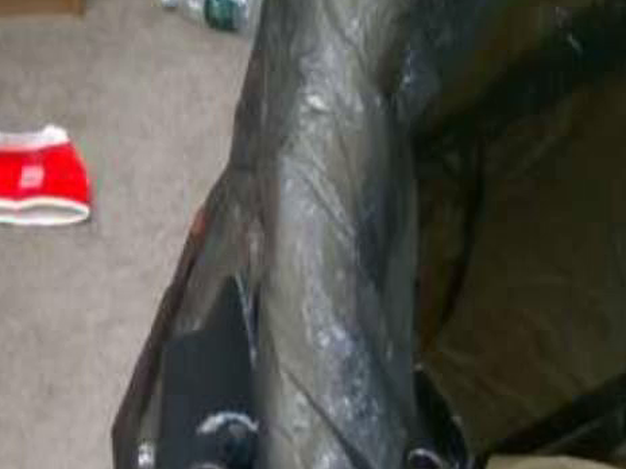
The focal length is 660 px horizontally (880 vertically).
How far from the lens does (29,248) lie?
2.541 ft

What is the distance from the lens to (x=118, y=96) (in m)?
1.004

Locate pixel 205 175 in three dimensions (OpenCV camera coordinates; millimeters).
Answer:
(-146, -59, 909)

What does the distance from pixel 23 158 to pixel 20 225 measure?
0.232ft

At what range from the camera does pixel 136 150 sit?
3.037 feet

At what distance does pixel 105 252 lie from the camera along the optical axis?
31.10 inches

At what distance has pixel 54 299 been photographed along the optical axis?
2.392ft

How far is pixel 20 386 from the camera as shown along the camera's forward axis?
64.7 centimetres

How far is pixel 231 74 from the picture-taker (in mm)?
1076

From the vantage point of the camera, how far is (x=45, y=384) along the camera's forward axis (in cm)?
65.2

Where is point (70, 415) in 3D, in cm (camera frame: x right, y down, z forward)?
(-24.3, 13.7, 63.5)

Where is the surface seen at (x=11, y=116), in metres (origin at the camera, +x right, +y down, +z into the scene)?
(-0.443, -0.134, 0.941)

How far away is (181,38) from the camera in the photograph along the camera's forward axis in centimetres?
113.7
